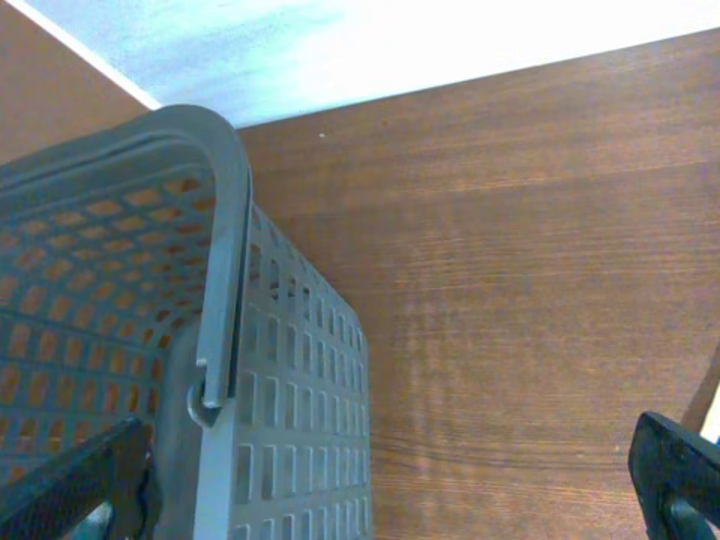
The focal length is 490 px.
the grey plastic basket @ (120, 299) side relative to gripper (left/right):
Left
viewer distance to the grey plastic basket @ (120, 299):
44.8 cm
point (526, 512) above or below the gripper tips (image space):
Below
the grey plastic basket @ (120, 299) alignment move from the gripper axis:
Left: 25.4 cm, then down: 14.9 cm
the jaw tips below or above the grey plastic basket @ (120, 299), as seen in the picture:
Below
